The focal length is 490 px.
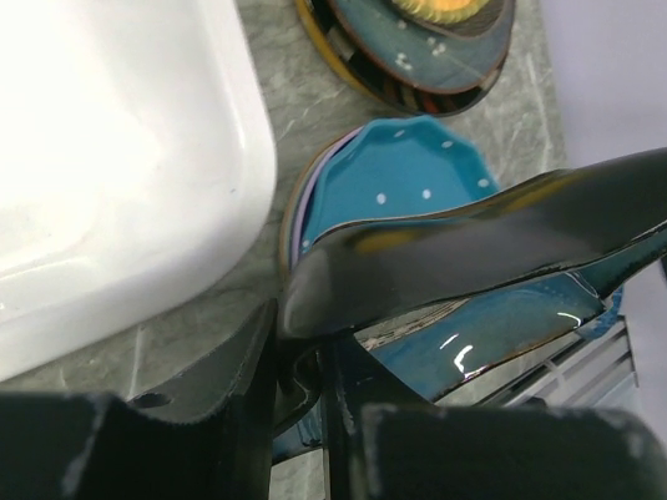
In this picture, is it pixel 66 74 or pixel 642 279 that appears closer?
pixel 66 74

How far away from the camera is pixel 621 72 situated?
52.3cm

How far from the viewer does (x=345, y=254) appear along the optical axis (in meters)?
0.11

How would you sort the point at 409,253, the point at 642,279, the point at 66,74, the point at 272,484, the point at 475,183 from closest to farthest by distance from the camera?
the point at 409,253 < the point at 66,74 < the point at 272,484 < the point at 475,183 < the point at 642,279

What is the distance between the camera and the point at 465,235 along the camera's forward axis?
0.12 m

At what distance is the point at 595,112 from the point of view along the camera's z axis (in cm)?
55.0

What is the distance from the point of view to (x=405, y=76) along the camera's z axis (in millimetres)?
345

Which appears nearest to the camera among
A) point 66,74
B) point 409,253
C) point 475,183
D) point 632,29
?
point 409,253

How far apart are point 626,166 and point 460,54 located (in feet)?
0.93

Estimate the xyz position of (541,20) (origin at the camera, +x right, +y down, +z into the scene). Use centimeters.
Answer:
(22.5, -24.8, 53.1)

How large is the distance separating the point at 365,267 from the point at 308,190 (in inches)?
7.75

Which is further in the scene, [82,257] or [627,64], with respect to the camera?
[627,64]

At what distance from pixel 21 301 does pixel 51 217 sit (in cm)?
4.2

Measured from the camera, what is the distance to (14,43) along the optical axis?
22.8 cm

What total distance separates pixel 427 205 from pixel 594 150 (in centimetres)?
30.8

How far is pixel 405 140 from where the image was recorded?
1.148 ft

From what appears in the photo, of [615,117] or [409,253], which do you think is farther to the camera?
[615,117]

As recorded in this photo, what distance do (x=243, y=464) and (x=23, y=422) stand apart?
0.05 metres

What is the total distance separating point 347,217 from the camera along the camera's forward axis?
325 mm

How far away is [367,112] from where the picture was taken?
381 mm

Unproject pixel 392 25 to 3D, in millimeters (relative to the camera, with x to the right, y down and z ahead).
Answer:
(43, -165, 359)

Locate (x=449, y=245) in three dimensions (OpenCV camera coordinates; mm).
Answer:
(28, -1, 121)

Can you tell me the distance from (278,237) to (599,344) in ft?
1.41
